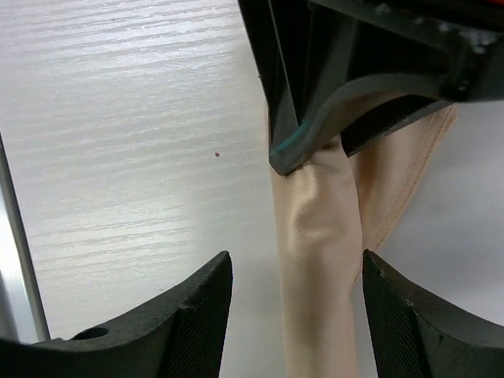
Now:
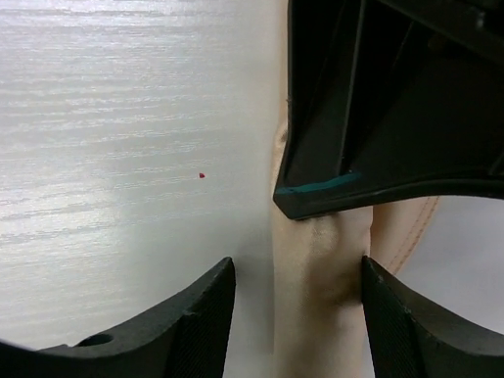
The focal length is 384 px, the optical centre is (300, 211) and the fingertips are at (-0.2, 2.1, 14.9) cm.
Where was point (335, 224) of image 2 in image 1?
[316, 175]
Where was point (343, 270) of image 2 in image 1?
[332, 232]
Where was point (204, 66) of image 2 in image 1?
[213, 68]
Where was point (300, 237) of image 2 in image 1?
[290, 193]
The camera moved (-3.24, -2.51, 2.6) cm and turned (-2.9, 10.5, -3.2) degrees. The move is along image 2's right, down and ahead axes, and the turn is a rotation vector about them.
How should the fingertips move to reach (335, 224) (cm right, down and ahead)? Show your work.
Match in image 1: (316, 175)
Lens distortion: small
With the camera's turn undone = (316, 175) rotated by (2.9, -10.5, 3.2) degrees = (248, 154)
Shift in x = 248 - 335 = -87 px
Pixels from centre = 248 - 300 = -52 px
Depth = (focal length * move right - pixels from centre * move ahead) / shift = (384 * (-3.24) - (-52) * 2.6) / (-87) = (-1244.16 - (-135.2)) / (-87) = -1108.96 / (-87) = 12.7 cm
Right of the camera = (x - centre x) * depth / focal length = (335 - 300) * 12.7 / 384 = 1.2 cm
Down from the camera = (y - centre y) * depth / focal length = (224 - 211) * 12.7 / 384 = 0.4 cm
Offset = (right, down, depth) - fingertips = (1.2, 0.4, 12.7) - (-0.2, 2.1, 14.9) = (1.4, -1.7, -2.2) cm
Between the fingers? no
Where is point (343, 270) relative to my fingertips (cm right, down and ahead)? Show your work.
Match in image 1: (332, 232)
Lens distortion: small
With the camera's turn undone = (332, 232) rotated by (2.9, -10.5, 3.2) degrees = (261, 212)
Shift in x = 261 - 343 = -82 px
Pixels from centre = 261 - 300 = -39 px
Depth = (focal length * move right - pixels from centre * move ahead) / shift = (384 * (-3.24) - (-39) * 2.6) / (-82) = (-1244.16 - (-101.4)) / (-82) = -1142.76 / (-82) = 13.9 cm
Right of the camera = (x - centre x) * depth / focal length = (343 - 300) * 13.9 / 384 = 1.6 cm
Down from the camera = (y - centre y) * depth / focal length = (270 - 211) * 13.9 / 384 = 2.1 cm
Offset = (right, down, depth) - fingertips = (1.6, 2.1, 13.9) - (-0.2, 2.1, 14.9) = (1.8, 0.0, -1.0) cm
Between the fingers? yes
